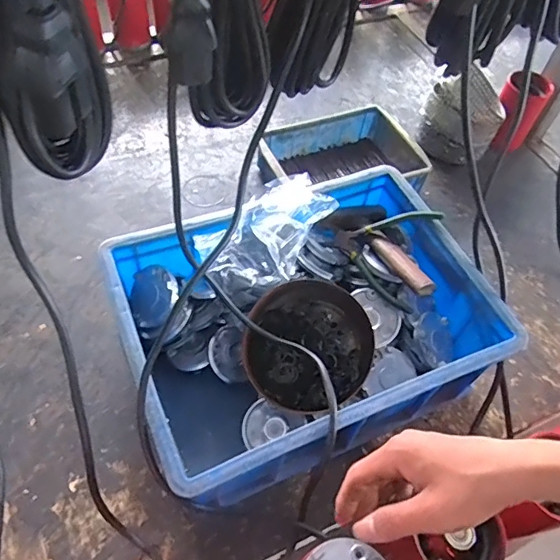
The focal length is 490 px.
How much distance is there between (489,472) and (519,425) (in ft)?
1.124

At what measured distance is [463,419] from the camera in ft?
2.082

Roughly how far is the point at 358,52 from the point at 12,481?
1066 millimetres

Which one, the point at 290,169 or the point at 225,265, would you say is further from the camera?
the point at 290,169

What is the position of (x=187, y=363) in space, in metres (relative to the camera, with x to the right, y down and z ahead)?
(-0.117, 0.104, 0.618)

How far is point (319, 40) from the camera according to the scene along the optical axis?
410 millimetres

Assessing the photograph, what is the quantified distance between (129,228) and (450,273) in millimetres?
473

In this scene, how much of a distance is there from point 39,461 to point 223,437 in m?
0.212

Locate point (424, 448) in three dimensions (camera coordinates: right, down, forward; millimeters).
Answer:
(109, 127, 372)

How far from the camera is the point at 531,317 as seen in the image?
0.745 meters

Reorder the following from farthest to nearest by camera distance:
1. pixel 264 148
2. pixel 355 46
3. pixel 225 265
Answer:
pixel 355 46, pixel 264 148, pixel 225 265

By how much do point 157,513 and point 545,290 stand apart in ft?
2.128

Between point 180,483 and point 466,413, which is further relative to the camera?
point 466,413

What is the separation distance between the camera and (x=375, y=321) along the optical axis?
0.621 meters

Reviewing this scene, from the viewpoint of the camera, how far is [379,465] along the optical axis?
386 millimetres

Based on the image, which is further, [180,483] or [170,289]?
[170,289]

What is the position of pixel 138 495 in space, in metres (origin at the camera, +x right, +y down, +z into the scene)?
(-0.159, 0.242, 0.552)

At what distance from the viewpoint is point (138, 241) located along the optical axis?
573 millimetres

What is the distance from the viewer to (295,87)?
0.445 metres

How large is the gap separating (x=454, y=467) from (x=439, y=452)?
1.6 centimetres

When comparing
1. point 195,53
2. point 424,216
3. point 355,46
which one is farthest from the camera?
point 355,46

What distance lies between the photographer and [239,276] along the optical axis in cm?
57.3

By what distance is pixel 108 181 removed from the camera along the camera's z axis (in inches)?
32.47
